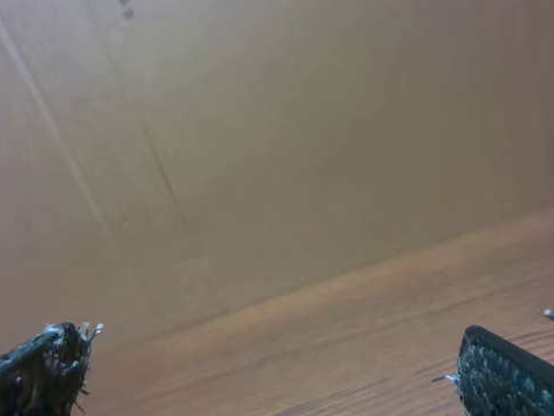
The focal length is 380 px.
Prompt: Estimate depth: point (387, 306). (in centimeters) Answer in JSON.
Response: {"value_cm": 54.6}

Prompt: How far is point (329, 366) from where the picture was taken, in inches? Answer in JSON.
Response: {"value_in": 18.8}

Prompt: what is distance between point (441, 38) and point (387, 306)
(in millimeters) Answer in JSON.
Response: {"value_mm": 411}

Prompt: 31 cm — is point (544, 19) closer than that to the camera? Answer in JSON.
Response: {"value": false}

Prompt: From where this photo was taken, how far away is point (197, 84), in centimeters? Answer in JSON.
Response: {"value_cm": 57.8}

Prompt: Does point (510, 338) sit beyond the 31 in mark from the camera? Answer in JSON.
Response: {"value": false}

